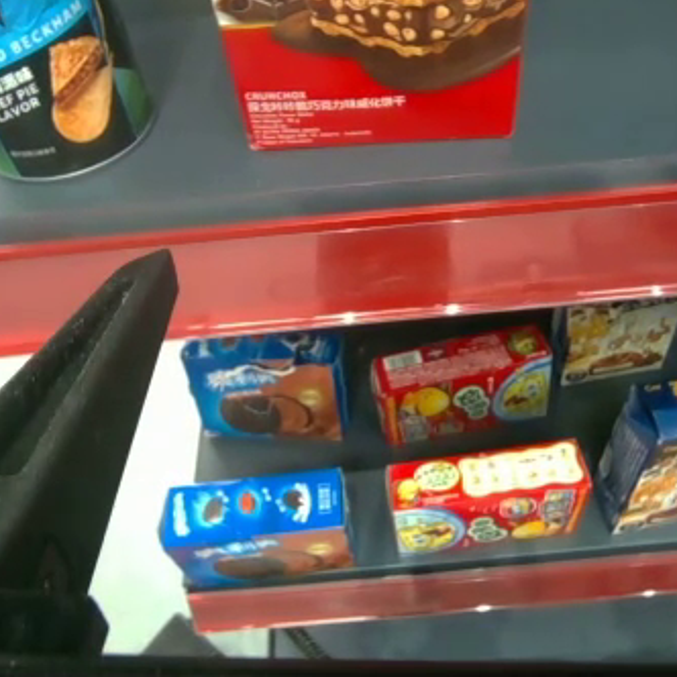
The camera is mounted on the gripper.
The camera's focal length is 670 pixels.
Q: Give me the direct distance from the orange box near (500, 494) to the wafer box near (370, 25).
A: 35.6 cm
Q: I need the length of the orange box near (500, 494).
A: 14.3 cm
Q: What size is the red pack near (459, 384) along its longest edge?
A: 14.7 cm
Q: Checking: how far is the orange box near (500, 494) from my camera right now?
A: 47.4 cm
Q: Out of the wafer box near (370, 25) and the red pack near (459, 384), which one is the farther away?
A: The red pack
